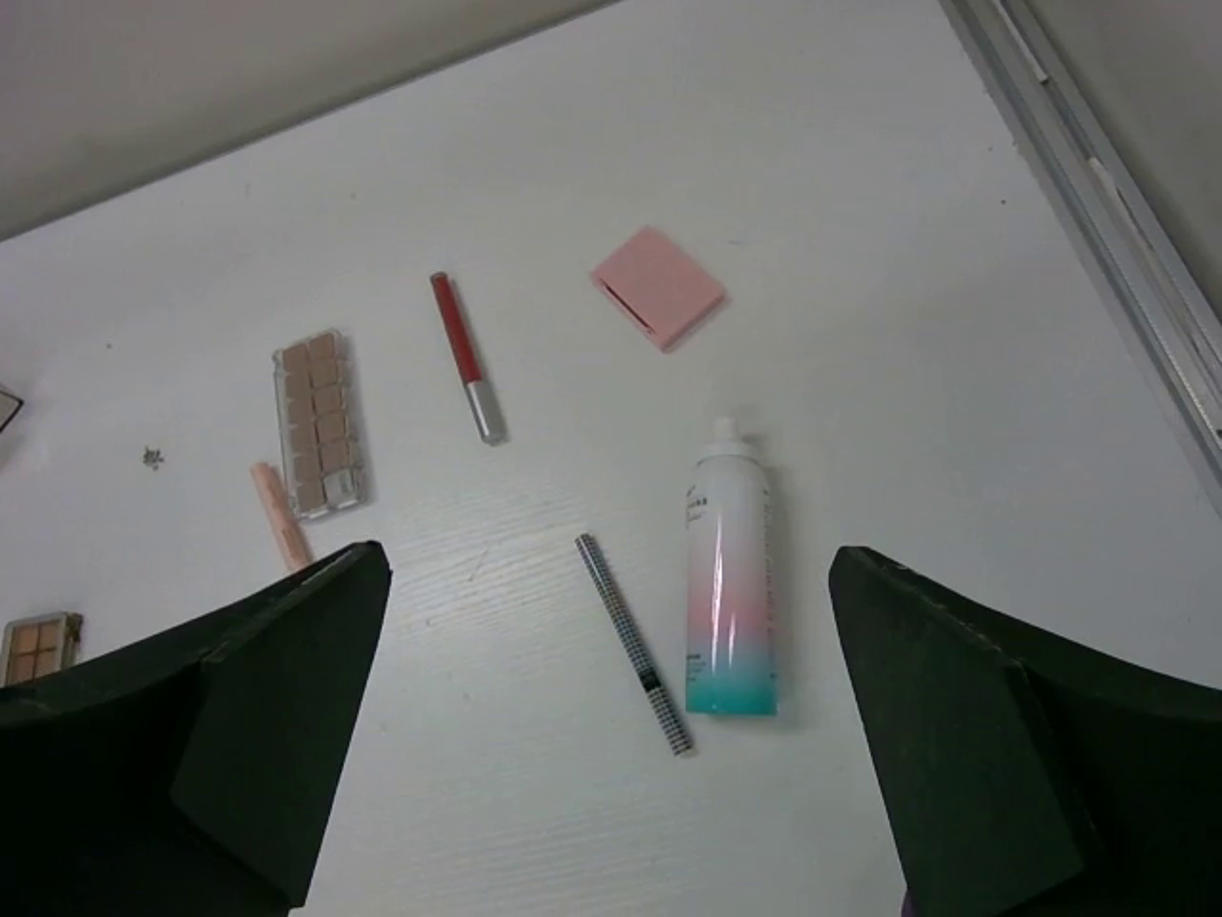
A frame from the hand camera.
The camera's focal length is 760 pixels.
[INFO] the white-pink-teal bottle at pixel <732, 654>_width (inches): 1.6
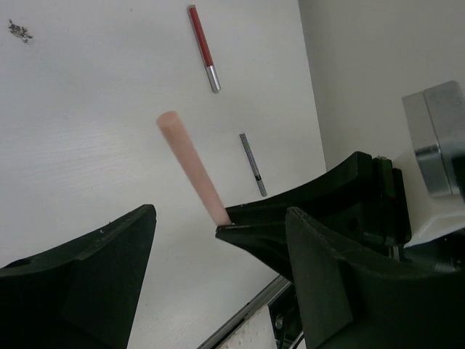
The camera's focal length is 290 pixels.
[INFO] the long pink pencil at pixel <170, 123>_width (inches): 0.5
